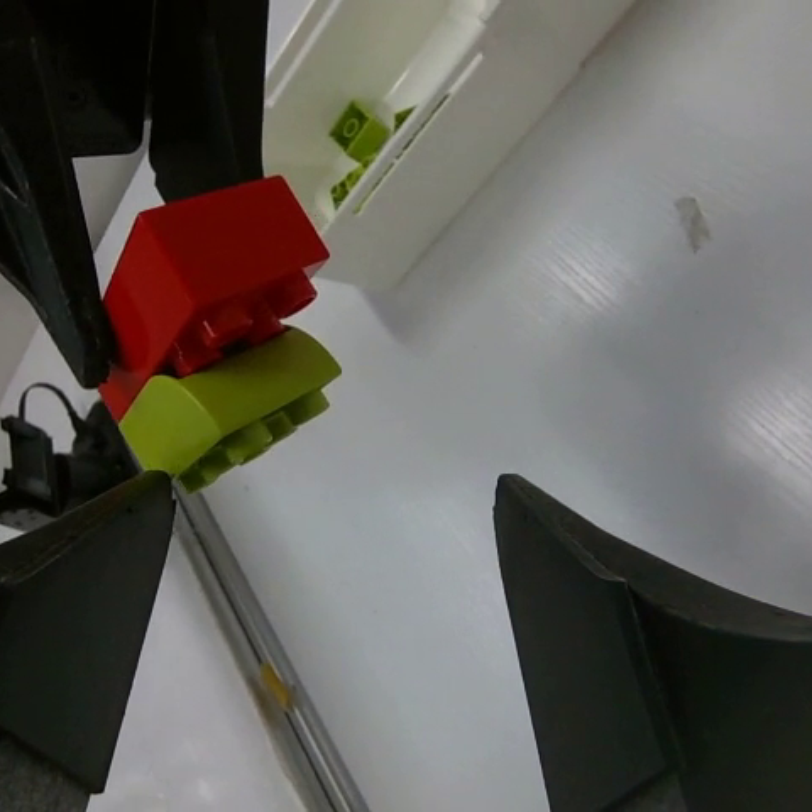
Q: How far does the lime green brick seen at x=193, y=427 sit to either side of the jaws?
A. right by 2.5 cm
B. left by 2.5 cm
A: B.
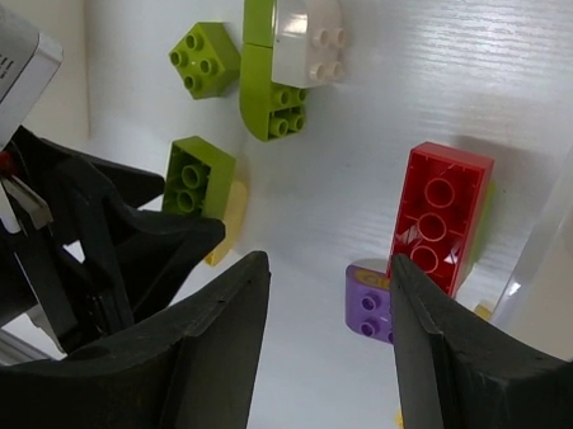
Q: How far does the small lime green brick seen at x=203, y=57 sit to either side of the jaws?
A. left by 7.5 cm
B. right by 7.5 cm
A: A.
